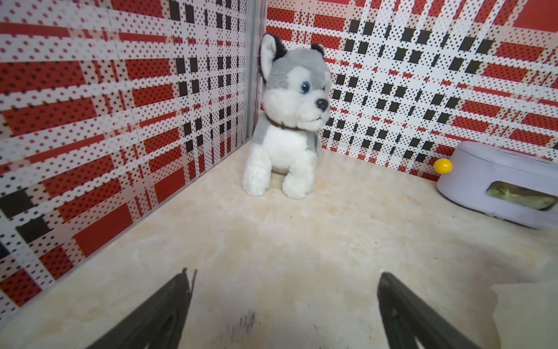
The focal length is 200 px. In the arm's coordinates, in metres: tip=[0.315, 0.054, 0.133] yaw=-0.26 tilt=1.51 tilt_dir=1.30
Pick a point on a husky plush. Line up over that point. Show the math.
Husky plush: pixel (289, 120)
Where the gripper would land: below the picture
Error right in the picture ≈ 0.011 m
Error up in the picture ≈ 0.221 m
Picture right, in the arm's axes = (cos(yaw), sin(yaw)) = (cos(-0.26), sin(-0.26)) = (0.966, -0.257)
Picture up, in the arm's axes = (-sin(yaw), cos(yaw)) = (0.257, 0.966)
Move = error right * picture right + error up * picture up = 0.011 * (0.966, -0.257) + 0.221 * (0.257, 0.966) = (0.067, 0.211) m
Goal = tip + move = (0.315, 0.054) + (0.067, 0.211) = (0.382, 0.265) m
Distance to move = sqrt(0.067^2 + 0.211^2) = 0.221 m
Lined up already (within 0.02 m)? 0.221 >= 0.02, so no
